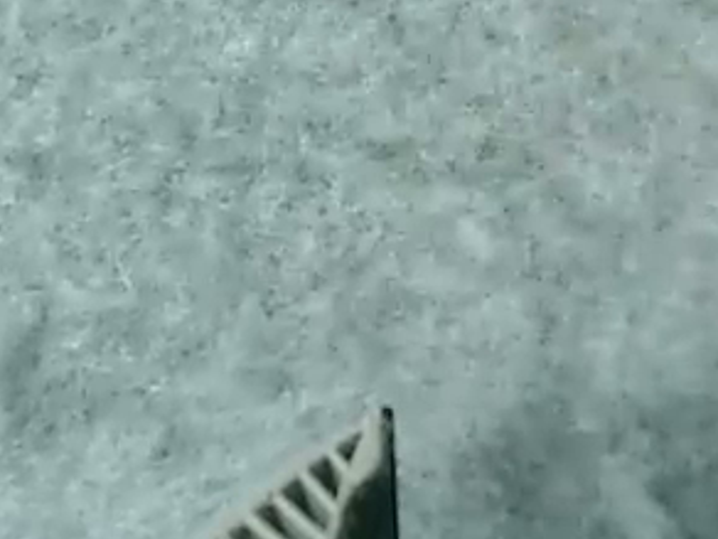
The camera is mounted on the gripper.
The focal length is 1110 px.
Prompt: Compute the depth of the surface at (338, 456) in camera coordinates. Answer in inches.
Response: Approximately 4.5 in

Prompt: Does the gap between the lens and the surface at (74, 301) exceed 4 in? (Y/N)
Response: Y

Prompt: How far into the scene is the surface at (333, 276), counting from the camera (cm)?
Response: Approximately 15.1 cm

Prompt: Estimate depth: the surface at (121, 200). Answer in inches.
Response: Approximately 6.3 in

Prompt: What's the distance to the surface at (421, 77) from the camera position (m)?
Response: Approximately 0.153 m

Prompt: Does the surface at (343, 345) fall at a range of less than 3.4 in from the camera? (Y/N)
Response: N

